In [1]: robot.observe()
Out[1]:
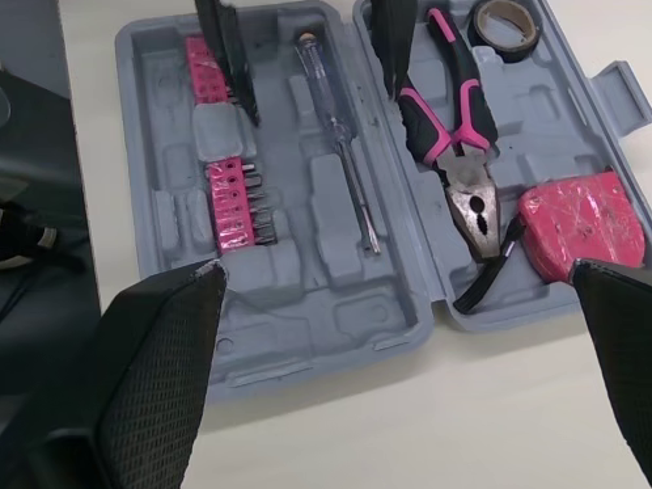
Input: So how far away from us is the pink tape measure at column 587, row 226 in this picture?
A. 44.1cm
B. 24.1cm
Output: B.
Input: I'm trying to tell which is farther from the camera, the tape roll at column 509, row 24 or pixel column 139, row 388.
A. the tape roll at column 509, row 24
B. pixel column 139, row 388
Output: A.
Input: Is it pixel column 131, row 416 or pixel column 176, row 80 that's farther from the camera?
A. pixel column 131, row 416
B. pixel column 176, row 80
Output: B.
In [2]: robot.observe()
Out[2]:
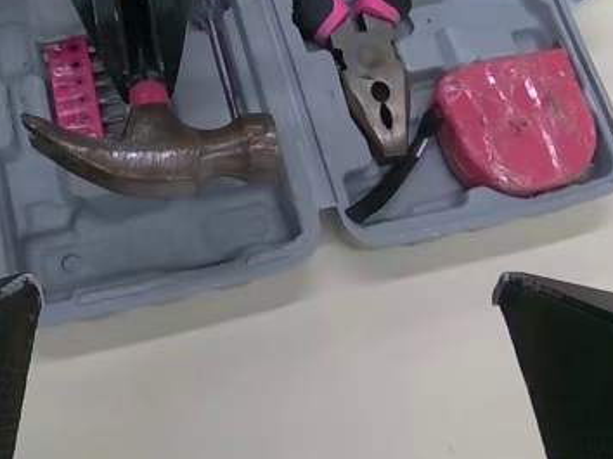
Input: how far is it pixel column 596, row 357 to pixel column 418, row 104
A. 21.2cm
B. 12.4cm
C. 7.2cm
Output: A.
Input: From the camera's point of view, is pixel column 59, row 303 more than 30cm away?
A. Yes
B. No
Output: B.
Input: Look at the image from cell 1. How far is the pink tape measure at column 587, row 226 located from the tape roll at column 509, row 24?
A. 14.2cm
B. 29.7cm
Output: A.
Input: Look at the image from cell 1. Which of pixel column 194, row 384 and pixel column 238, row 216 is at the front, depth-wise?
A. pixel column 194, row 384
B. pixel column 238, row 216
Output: A.
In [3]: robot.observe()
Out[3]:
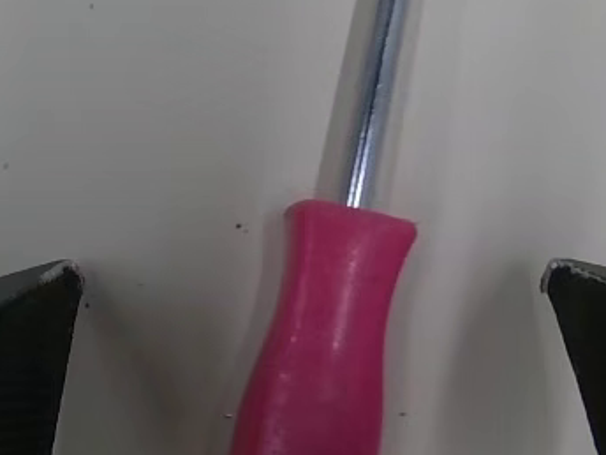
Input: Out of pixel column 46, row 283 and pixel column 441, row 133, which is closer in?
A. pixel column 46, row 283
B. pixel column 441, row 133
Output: A.
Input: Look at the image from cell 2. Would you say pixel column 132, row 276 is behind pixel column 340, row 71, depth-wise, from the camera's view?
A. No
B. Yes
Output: A.
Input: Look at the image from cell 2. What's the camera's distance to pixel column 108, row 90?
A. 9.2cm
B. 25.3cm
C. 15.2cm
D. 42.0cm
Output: B.
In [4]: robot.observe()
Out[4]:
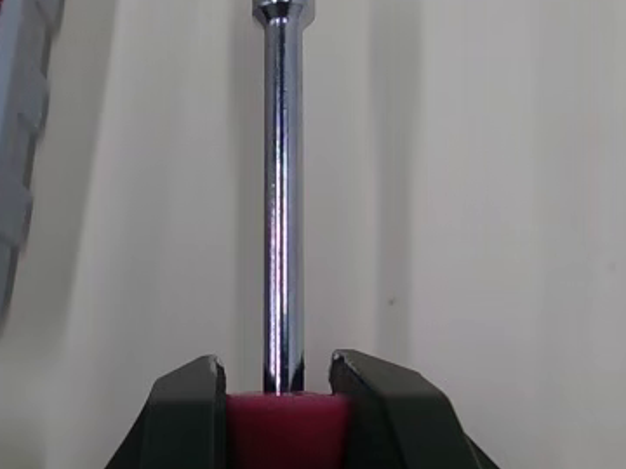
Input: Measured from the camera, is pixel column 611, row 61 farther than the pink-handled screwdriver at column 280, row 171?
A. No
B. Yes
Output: B.
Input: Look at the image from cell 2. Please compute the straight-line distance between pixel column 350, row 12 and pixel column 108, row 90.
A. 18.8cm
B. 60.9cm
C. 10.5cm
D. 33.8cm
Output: C.
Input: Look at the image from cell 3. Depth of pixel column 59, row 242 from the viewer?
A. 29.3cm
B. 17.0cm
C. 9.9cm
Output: C.
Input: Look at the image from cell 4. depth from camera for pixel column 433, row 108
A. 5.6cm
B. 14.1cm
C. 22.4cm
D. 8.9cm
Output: B.
